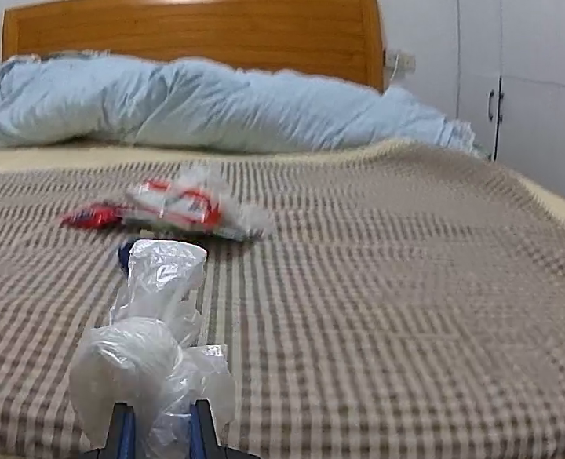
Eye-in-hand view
How far off is the spot at (156, 96) from whoever took this picture?
1179 millimetres
Quick one: depth of the spot at (20, 115)?
1306 millimetres
distance camera the spot at (544, 103)
1577 millimetres
How far is the spot at (210, 133) from where the picture was taken?
1121 millimetres
From the camera, how far is the spot at (433, 240)?
611 millimetres
What's the as-the-crow-flies distance from the spot at (433, 240) to the spot at (544, 103)?
1350 millimetres
From the viewpoint of this shot, is the spot at (253, 101) under 500 millimetres away? True or false?
false
